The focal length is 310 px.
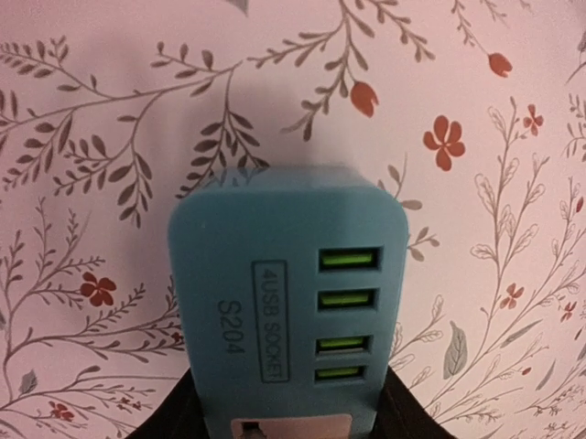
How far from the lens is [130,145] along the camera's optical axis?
0.272 ft

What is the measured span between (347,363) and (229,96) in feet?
0.251

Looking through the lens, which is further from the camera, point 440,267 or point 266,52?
point 440,267

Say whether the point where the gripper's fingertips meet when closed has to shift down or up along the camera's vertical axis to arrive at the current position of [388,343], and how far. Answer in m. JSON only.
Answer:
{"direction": "up", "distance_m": 0.022}

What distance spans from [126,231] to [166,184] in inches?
0.82

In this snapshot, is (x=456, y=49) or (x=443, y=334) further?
(x=443, y=334)

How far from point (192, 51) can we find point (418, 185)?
0.263ft

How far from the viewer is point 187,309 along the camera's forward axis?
6.1 centimetres

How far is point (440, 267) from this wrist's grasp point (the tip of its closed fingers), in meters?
0.064

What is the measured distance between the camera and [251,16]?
0.077m

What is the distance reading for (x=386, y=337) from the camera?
0.218 ft

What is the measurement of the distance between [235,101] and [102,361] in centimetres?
11.1

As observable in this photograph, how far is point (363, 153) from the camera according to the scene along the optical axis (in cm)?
9.0

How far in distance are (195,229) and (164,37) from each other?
0.061 m

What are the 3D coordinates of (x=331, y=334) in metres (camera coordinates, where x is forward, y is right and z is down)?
(0.065, 0.009, 0.026)

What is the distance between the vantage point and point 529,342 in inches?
4.82

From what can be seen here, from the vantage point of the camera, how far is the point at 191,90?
81 millimetres

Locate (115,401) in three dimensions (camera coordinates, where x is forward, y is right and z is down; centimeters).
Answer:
(10.7, -7.7, 8.3)

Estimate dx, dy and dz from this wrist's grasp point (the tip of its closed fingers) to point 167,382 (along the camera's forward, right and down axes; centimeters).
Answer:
(1.3, -4.9, 1.4)

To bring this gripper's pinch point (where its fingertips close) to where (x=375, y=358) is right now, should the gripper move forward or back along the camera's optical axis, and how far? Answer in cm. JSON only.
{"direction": "back", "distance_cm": 2.5}

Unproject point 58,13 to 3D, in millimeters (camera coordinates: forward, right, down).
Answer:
(68, -77, -66)

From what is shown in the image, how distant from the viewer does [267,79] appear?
82mm

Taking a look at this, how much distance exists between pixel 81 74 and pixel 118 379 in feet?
0.378

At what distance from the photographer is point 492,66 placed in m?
0.086

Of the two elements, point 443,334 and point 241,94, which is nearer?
point 241,94
